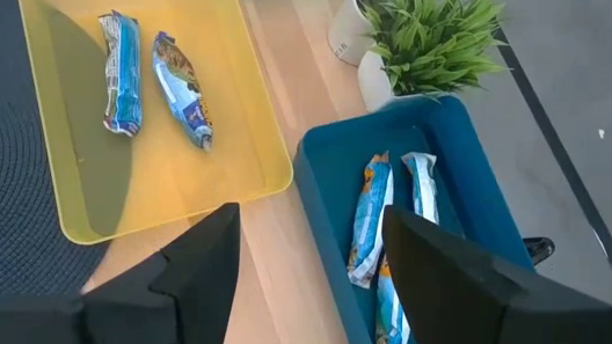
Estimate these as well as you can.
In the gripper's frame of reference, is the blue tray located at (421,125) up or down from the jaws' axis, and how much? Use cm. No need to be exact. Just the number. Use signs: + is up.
-6
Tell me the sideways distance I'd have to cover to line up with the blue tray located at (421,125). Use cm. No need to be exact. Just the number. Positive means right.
+16
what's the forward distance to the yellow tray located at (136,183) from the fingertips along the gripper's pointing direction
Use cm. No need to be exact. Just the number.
23
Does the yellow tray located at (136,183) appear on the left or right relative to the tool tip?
left
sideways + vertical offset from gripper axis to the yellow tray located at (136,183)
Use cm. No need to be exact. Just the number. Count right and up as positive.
[-14, -9]
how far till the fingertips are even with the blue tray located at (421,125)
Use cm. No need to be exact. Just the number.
32
